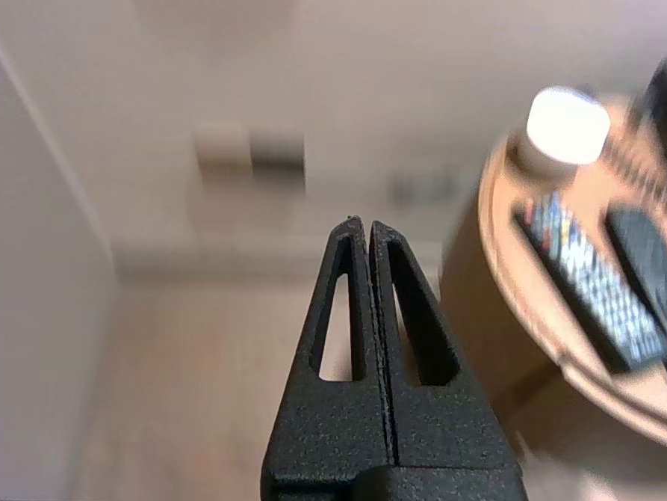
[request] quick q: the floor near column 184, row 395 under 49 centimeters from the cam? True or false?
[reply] false
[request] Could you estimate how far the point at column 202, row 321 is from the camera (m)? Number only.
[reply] 1.061
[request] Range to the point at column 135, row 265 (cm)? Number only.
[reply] 114.7
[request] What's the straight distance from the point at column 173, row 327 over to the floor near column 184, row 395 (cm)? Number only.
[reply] 16.0
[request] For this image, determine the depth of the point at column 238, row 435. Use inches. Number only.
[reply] 36.1
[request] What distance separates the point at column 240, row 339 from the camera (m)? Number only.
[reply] 1.036
